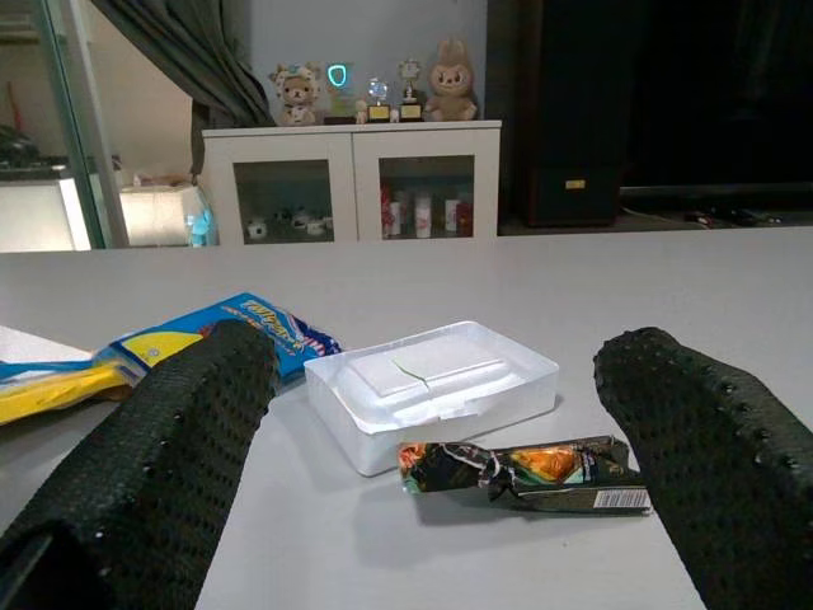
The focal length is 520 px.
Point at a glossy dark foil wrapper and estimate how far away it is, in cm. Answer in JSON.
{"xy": [525, 468], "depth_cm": 24.2}
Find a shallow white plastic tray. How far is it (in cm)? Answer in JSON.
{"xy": [433, 381], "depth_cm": 32.5}
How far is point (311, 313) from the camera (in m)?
0.52
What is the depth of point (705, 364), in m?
0.08
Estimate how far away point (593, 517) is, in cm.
24.9
